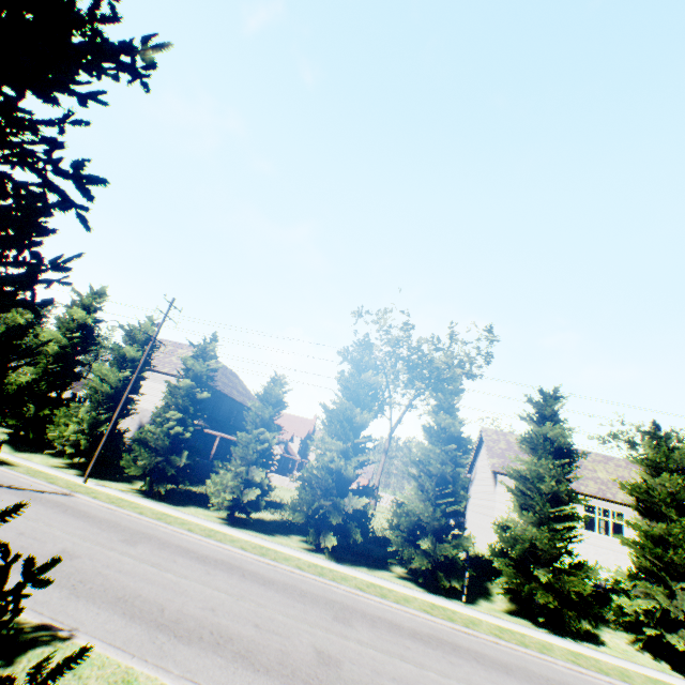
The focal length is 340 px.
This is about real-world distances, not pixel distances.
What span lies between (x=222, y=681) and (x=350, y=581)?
9.16 metres

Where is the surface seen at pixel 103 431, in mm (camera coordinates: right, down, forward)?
(-16555, 6185, 23703)

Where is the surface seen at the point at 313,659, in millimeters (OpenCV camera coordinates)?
(-698, 7528, 8125)

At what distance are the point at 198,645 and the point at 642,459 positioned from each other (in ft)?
68.9

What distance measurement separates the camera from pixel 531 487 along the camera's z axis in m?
17.7

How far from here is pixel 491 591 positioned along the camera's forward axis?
18.7 m

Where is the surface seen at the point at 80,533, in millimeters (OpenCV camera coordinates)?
(-9103, 6646, 11914)

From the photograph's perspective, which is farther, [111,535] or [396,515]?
[396,515]

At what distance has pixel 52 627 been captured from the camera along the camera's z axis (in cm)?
657

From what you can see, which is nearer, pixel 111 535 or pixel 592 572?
pixel 111 535

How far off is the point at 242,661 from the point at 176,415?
16231 millimetres

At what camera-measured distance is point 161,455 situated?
21.5m

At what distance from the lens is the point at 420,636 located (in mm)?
11195

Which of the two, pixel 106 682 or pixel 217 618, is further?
pixel 217 618

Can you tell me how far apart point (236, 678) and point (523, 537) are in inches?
610

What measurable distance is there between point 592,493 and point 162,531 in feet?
96.4

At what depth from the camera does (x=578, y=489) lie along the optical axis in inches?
1041

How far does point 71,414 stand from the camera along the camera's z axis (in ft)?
73.7

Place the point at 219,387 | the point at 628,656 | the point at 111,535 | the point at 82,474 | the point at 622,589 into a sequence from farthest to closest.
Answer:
the point at 219,387
the point at 82,474
the point at 622,589
the point at 628,656
the point at 111,535

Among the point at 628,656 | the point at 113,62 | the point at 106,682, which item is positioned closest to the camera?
the point at 113,62

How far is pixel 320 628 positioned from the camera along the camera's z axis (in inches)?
385

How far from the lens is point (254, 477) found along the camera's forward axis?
771 inches

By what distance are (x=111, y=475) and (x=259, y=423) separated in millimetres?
10881
